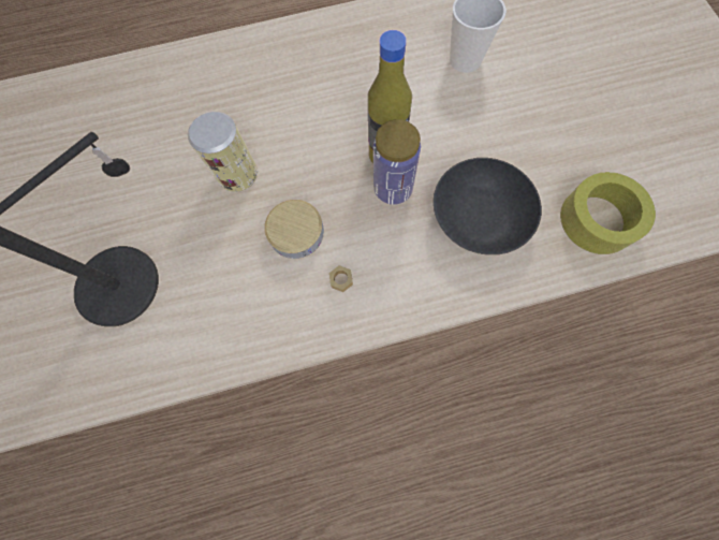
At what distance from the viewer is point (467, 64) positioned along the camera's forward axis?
695 mm

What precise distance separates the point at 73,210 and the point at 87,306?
0.561ft

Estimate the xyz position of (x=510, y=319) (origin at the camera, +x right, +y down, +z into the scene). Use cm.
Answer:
(46.4, 14.9, 128.8)

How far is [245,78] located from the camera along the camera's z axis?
2.384ft

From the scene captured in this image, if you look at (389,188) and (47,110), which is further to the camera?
(47,110)

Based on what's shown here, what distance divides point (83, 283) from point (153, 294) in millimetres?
106

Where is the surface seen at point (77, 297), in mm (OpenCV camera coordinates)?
(-407, 39, 609)

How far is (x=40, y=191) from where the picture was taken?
676 millimetres

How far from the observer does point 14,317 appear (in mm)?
618

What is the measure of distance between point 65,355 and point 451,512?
39.72 inches

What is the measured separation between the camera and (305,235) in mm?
602

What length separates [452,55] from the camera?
0.697 metres

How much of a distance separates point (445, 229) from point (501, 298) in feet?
0.420

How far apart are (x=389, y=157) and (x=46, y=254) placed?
0.414m

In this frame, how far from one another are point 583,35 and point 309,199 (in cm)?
57.7

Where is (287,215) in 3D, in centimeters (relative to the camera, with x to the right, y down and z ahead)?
(-10.6, -8.1, 61.2)

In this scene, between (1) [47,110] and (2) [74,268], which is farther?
(1) [47,110]

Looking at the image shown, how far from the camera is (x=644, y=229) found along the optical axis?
1.882 feet

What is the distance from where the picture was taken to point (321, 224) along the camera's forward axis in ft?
1.998

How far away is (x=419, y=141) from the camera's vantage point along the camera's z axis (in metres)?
0.521
